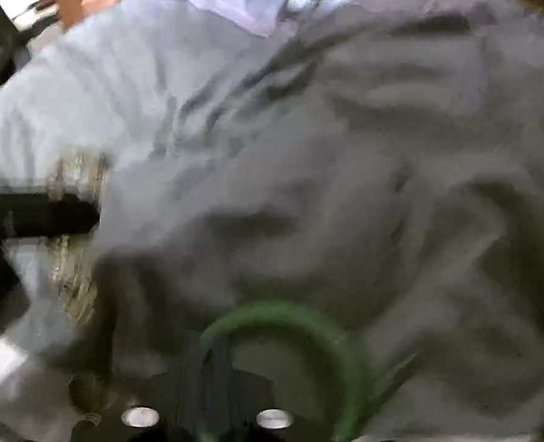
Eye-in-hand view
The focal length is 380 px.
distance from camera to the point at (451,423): 10.7 centimetres
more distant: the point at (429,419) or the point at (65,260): The point at (65,260)
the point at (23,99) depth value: 33.4 centimetres
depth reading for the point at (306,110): 28.6 centimetres
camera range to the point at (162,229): 18.0 centimetres
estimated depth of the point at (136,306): 15.3 centimetres
